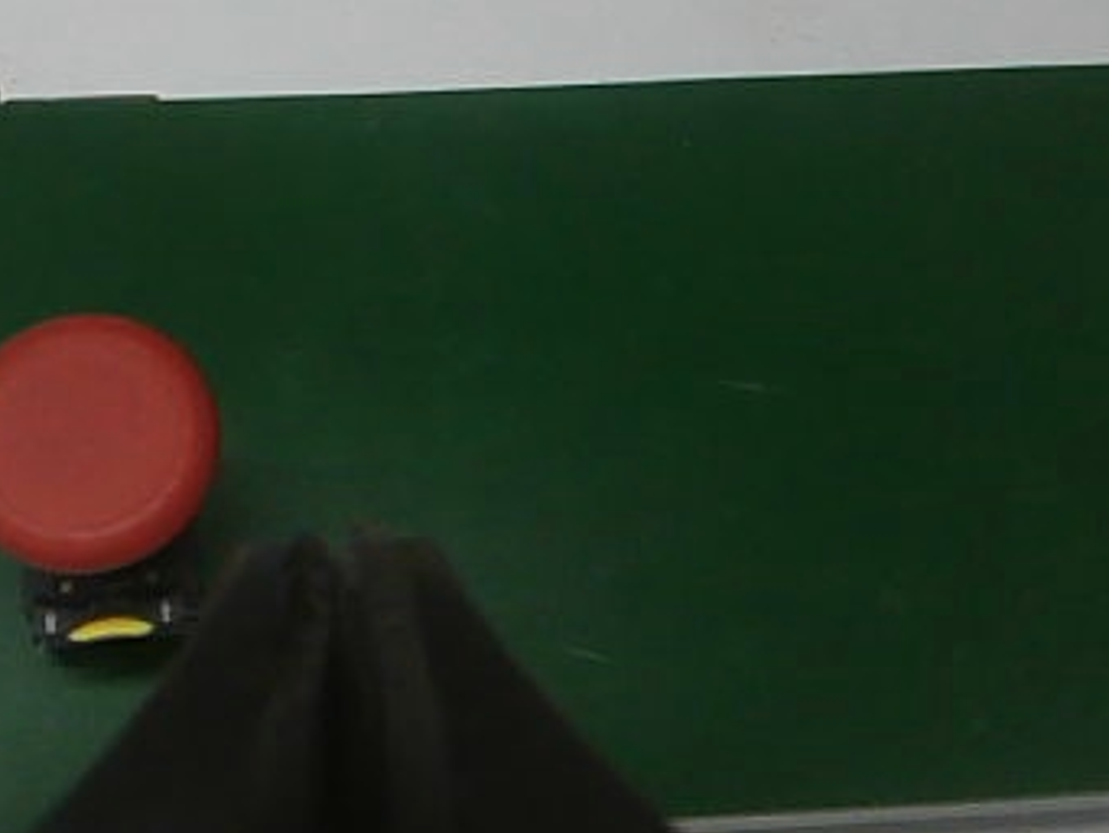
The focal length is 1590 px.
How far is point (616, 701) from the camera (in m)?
0.286
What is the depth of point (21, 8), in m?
0.417
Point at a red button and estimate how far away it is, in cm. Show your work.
Location: (86, 421)
Edges: (82, 317), (82, 571)
Apparent size = 571 − 317 = 254 px
Physical size ≈ 3.9 cm
Depth = focal length × physical size / apparent size = 1590 × 3.9 / 254 = 24.4 cm
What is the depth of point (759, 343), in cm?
31.4
